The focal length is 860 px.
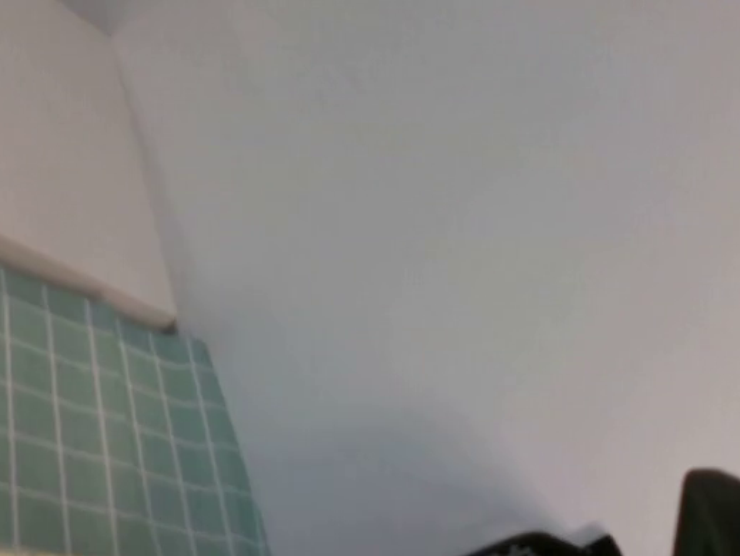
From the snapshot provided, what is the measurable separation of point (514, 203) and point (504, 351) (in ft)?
0.304

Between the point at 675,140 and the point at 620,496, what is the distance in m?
0.203

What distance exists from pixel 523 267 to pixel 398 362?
97 mm

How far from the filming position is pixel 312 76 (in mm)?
623

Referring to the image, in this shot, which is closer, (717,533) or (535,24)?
(717,533)

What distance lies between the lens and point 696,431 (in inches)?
17.56

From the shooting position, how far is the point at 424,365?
0.522 m

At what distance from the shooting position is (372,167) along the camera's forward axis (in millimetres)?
579

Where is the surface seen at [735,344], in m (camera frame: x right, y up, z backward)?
(0.191, -0.035, -0.450)

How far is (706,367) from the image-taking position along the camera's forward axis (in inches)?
17.83

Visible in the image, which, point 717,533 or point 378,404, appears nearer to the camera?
point 717,533

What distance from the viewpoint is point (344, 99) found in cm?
60.6

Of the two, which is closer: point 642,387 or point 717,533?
point 717,533

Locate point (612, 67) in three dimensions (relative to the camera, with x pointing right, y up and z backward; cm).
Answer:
(14.6, 12.7, -52.2)

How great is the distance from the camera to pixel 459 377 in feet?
1.674

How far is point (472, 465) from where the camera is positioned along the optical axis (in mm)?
490

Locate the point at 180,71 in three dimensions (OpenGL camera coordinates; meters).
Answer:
(-0.148, 0.161, -0.683)

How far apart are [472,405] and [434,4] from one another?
0.278m

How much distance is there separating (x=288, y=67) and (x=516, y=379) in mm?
293

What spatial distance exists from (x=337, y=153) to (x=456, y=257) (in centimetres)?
12.3

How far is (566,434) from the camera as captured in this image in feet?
1.553
